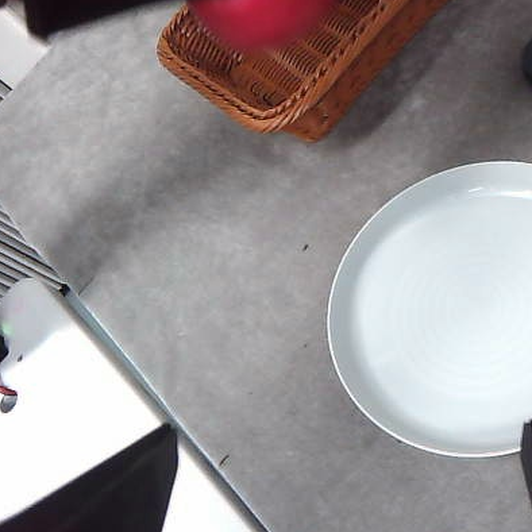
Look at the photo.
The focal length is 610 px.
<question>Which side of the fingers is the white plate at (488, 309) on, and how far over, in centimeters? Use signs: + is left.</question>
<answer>-8.3</answer>
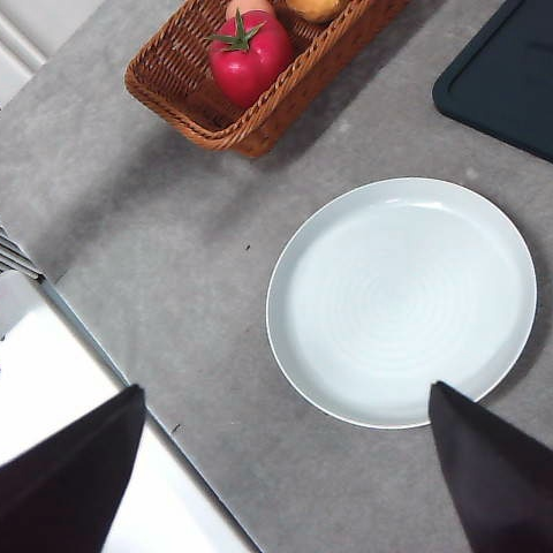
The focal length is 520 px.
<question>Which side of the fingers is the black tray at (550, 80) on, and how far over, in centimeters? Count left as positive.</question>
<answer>-19.8</answer>
